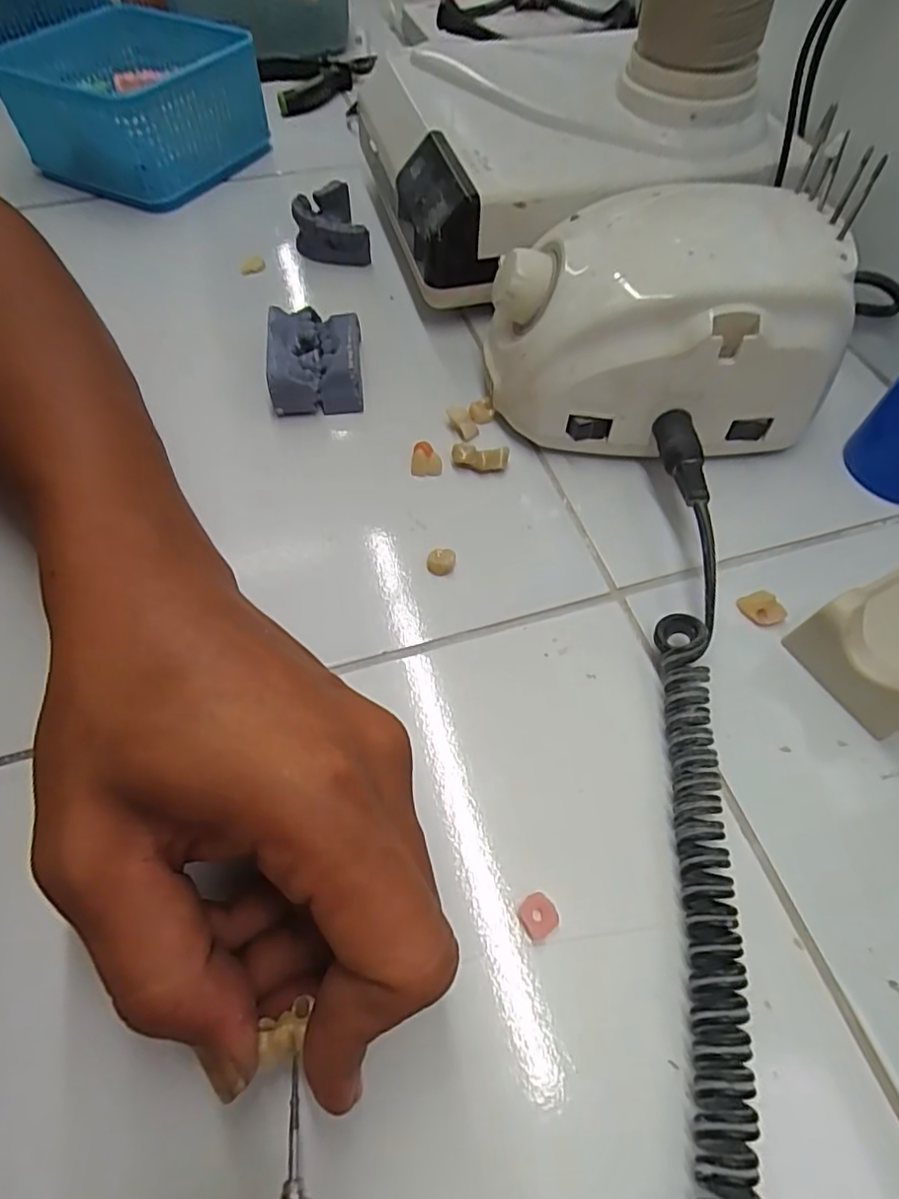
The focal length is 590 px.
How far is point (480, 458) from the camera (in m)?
0.267
